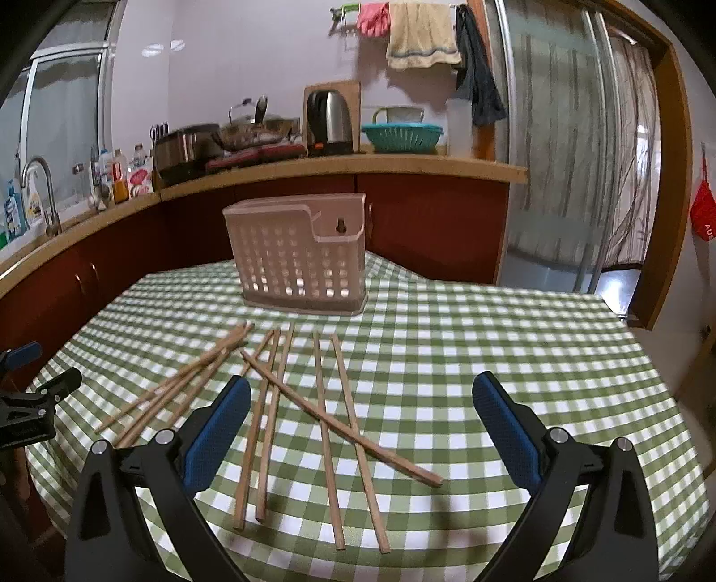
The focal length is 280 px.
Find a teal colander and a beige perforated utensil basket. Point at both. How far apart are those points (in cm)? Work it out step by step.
Teal colander: pixel (408, 138), depth ≈ 77.4 cm
Beige perforated utensil basket: pixel (299, 249), depth ≈ 31.7 cm
Gap in the image plane ≈ 52.5 cm
Depth gap = 77.4 − 31.7 = 45.7 cm
Total distance = √(gap in the image plane² + depth gap²) = √(52.5² + 45.7²) = 69.6 cm
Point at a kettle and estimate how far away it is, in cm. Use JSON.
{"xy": [326, 108], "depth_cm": 65.8}
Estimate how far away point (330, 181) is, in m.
0.628
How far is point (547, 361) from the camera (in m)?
0.259
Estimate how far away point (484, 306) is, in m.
0.362
